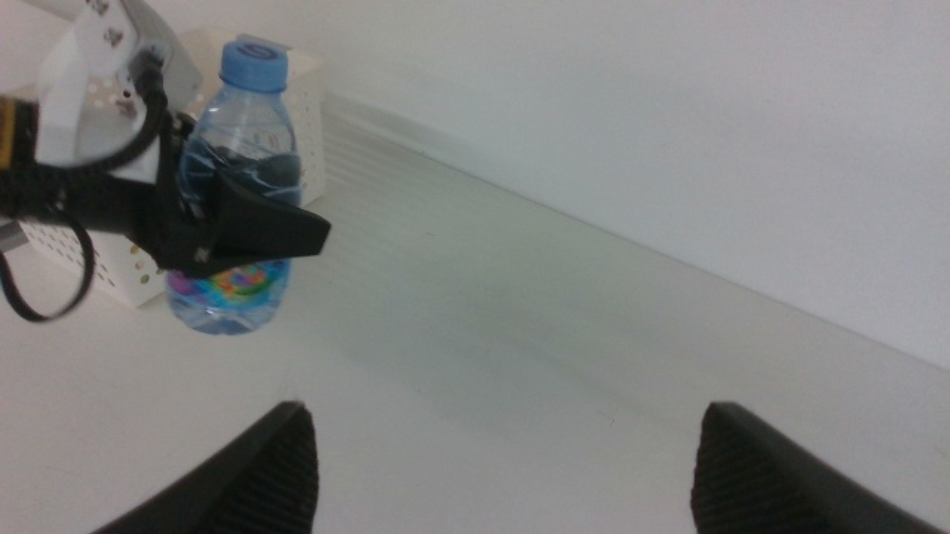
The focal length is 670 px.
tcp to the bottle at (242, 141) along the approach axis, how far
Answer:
About 23.3 cm.
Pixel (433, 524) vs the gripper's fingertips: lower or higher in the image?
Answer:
Lower.
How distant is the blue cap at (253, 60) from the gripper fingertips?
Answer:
About 27.2 cm.
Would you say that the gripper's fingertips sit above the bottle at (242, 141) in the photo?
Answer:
No.
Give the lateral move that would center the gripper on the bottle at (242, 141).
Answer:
Left 12.2 cm.
